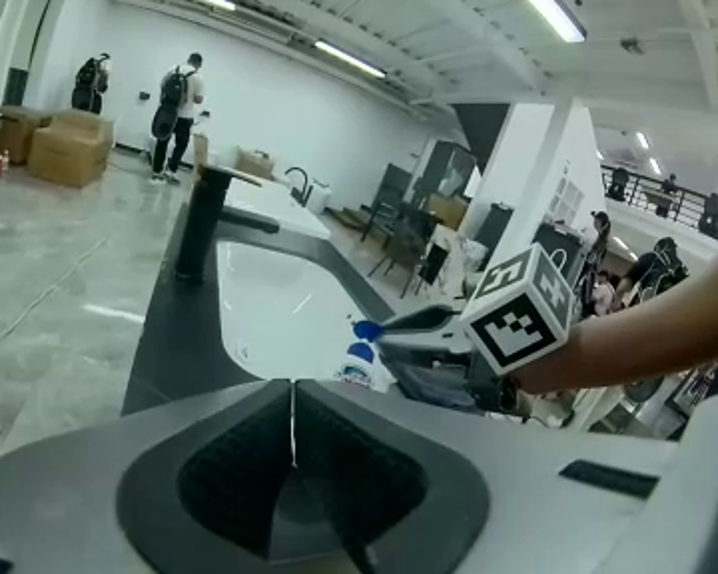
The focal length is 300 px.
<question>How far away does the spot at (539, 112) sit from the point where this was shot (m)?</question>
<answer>approximately 3.436 m</answer>
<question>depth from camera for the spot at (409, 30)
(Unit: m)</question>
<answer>approximately 3.025 m</answer>
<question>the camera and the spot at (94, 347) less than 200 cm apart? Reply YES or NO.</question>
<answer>YES</answer>
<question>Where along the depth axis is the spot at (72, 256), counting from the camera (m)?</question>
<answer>approximately 1.303 m</answer>
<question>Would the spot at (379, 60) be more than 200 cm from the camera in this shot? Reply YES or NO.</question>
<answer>YES</answer>
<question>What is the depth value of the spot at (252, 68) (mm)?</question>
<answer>approximately 3784 mm</answer>
